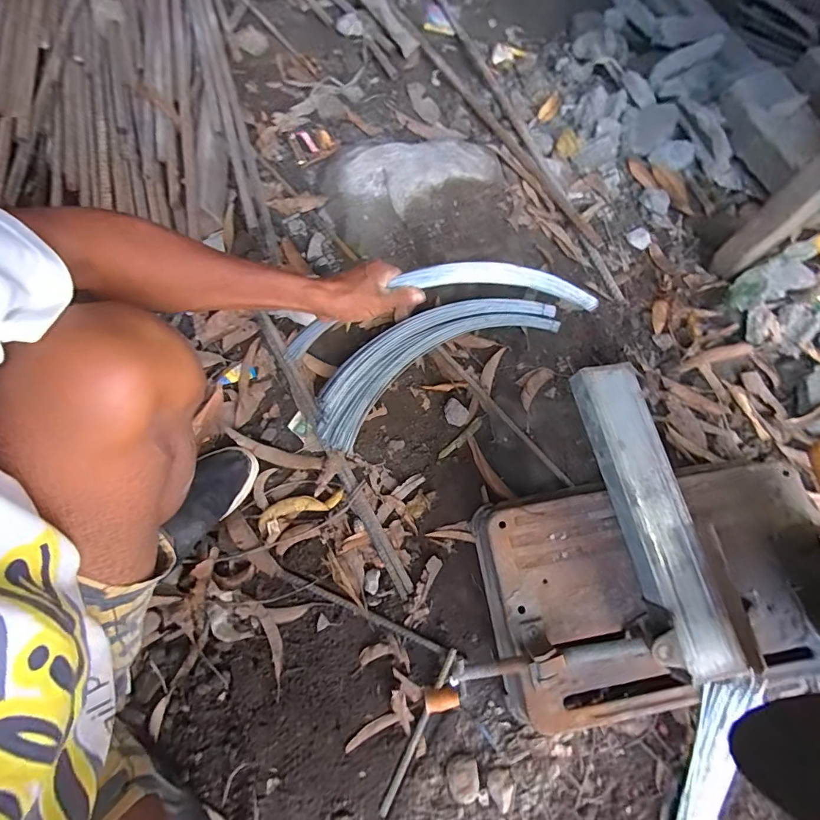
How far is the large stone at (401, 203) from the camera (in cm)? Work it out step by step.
Opposite edges: (320, 189), (502, 189)
Actual size ≈ 34.8 cm
Apparent size = 502 - 320 = 182 px
Focal length ≈ 420 px
Distance from the camera = focal length · actual size / apparent size = 420 · 34.8 / 182 = 80.3 cm
